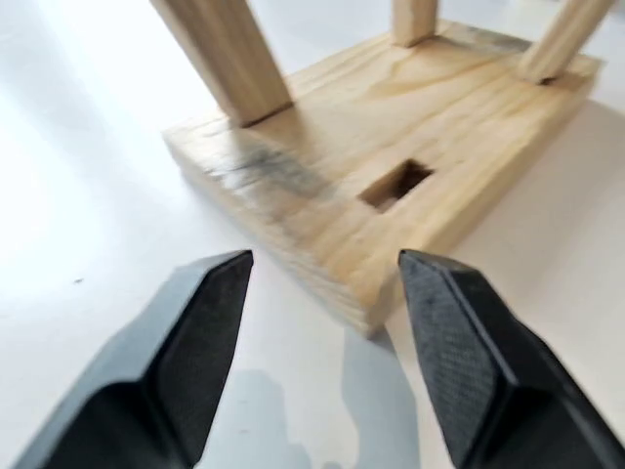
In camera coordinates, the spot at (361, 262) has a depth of 0.107 m.
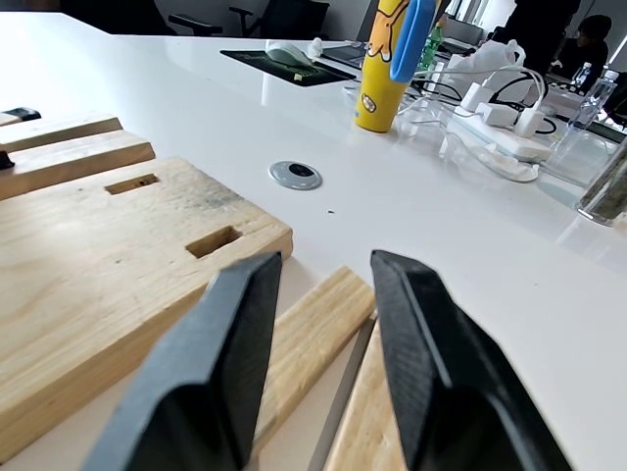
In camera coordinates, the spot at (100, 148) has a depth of 0.238 m.
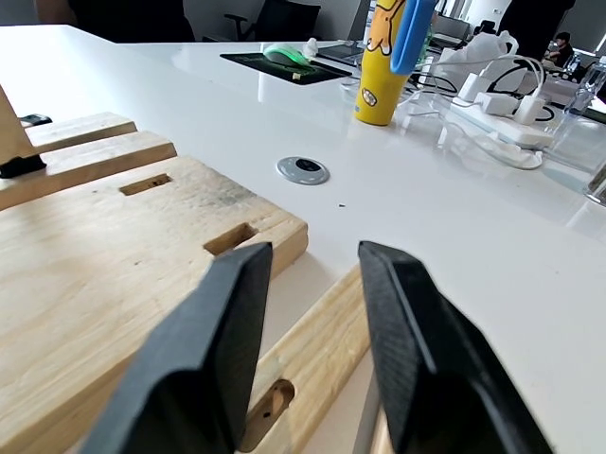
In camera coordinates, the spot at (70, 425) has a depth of 0.105 m.
